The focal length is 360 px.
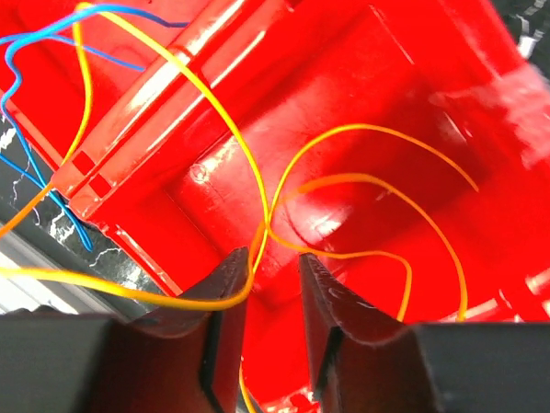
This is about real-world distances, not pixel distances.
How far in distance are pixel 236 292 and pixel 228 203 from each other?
11.1cm

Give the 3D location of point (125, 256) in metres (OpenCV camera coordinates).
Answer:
(-0.099, 0.033, 0.238)

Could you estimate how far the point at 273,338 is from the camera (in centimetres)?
19.2

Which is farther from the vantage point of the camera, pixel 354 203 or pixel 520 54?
pixel 354 203

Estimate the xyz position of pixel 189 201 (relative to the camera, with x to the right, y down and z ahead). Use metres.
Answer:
(-0.049, -0.003, 0.209)

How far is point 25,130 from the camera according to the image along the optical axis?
0.553 feet

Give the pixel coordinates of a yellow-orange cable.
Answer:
(352, 177)

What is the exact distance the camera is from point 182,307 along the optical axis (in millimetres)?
83

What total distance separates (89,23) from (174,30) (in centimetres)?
4.8

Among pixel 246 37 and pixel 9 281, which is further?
pixel 9 281

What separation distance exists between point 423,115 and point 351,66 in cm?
4.1

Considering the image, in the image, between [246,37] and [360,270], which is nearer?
[246,37]

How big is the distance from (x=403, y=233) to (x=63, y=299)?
0.236 m

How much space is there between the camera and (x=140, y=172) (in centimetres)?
12.8

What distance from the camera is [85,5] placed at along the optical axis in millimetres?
185

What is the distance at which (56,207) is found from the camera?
0.236 metres

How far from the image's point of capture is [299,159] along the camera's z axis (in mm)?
187

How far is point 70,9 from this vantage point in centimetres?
18.7
